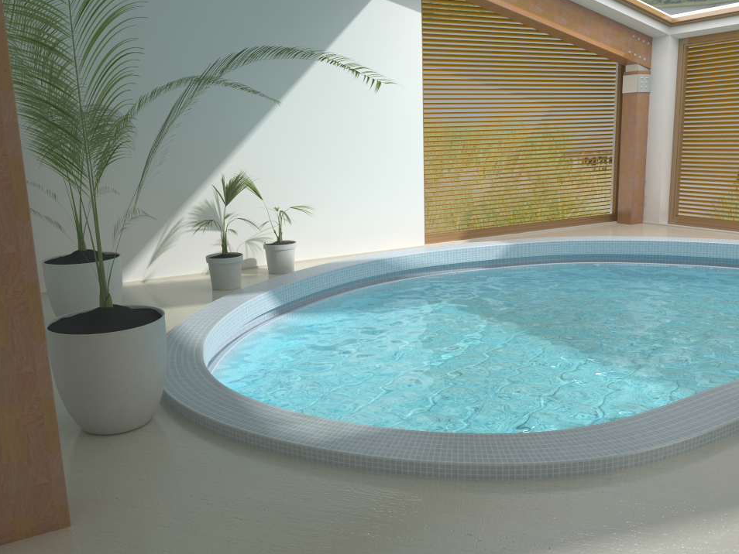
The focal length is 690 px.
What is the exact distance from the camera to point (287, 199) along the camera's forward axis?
895 centimetres

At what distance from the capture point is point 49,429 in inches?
115

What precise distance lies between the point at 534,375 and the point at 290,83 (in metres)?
5.15

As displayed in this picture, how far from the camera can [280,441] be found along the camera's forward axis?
364 cm

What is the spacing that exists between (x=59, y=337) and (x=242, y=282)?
432cm

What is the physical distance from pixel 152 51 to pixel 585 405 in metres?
6.11

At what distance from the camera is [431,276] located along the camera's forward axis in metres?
9.28

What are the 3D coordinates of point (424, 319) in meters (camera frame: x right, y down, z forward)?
(0.57, 0.45, 7.15)

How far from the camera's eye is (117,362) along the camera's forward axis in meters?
3.77

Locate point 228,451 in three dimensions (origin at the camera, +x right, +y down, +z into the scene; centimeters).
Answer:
(-76, 94, 371)

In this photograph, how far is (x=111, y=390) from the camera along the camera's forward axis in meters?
3.80

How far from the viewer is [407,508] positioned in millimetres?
3097

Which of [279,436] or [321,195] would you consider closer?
[279,436]

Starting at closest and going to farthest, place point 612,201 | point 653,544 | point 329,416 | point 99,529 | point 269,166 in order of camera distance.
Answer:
1. point 653,544
2. point 99,529
3. point 329,416
4. point 269,166
5. point 612,201

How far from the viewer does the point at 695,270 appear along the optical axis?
9.16 m

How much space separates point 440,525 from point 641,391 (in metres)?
2.70

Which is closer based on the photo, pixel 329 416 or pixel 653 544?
pixel 653 544

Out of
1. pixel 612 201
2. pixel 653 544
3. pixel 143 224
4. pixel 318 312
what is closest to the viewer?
pixel 653 544

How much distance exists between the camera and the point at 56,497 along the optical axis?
9.79ft

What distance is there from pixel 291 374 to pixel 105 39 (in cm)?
455

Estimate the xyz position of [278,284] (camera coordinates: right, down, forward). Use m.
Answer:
(-0.99, 0.08, 7.49)

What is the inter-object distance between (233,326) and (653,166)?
8256 millimetres

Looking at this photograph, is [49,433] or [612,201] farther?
[612,201]
